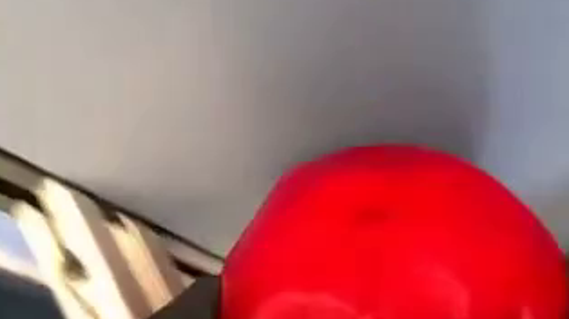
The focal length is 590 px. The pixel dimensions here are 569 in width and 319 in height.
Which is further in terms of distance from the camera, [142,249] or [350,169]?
[142,249]

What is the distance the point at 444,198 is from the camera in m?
0.087

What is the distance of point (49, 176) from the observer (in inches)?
5.09

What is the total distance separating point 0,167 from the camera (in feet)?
0.410

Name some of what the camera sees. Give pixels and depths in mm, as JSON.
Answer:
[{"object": "red strawberry", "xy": [392, 316], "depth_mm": 78}]

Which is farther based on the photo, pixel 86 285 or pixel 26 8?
pixel 86 285

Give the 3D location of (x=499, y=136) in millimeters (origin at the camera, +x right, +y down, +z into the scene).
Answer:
(43, -5, 116)

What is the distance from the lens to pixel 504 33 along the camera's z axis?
0.097 meters

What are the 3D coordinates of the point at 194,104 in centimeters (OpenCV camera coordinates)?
(-1.6, -1.0, 11.2)

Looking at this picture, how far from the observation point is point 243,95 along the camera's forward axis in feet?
0.359

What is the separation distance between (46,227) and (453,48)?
0.090 m

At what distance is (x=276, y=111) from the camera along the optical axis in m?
0.113

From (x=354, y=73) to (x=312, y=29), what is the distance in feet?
0.039

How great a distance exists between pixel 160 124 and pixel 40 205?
0.036 meters

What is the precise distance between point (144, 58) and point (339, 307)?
55 millimetres

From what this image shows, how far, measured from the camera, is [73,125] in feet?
0.385

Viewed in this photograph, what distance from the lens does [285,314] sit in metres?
0.083

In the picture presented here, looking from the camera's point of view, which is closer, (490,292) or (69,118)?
(490,292)
